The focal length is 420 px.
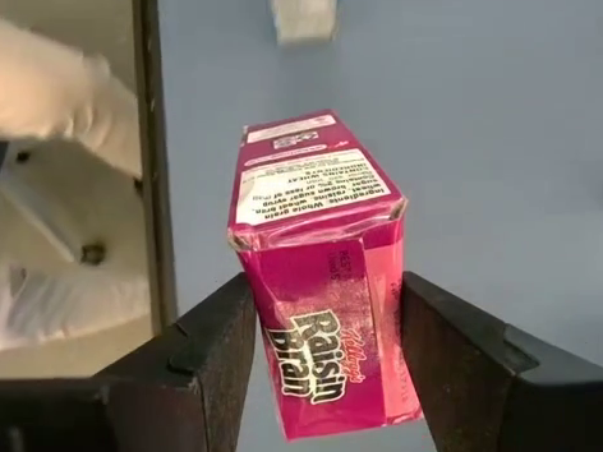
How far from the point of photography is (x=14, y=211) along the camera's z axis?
1.075 meters

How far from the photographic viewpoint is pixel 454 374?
79 mm

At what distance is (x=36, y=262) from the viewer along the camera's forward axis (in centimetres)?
107.8

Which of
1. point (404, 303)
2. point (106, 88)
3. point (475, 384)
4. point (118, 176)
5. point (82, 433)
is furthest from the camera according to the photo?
point (118, 176)

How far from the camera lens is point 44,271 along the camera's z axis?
2.345 ft

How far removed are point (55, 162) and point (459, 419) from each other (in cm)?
125.3

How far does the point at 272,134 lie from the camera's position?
0.154 meters

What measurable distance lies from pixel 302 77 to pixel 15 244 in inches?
43.47

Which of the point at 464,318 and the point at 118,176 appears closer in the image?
the point at 464,318

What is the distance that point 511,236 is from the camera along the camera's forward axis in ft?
0.941

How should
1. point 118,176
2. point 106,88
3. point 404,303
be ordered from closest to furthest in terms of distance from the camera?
point 404,303 < point 106,88 < point 118,176

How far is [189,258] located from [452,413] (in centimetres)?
24.7

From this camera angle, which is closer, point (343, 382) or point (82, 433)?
point (82, 433)

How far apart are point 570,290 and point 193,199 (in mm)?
270

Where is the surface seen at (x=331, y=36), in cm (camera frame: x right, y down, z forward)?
(2.1, -13.0, 28.3)

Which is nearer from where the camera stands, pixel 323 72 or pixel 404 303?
pixel 404 303

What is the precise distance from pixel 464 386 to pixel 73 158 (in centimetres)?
122.6

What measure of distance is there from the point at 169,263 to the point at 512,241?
243 mm

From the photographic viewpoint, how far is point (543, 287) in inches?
11.30

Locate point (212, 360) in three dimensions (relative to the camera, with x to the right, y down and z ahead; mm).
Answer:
(-14, 21, 64)

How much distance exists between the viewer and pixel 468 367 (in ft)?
0.243

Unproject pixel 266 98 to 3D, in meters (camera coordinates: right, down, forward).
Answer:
(-0.025, -0.089, 0.291)

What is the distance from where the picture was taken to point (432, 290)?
0.310ft
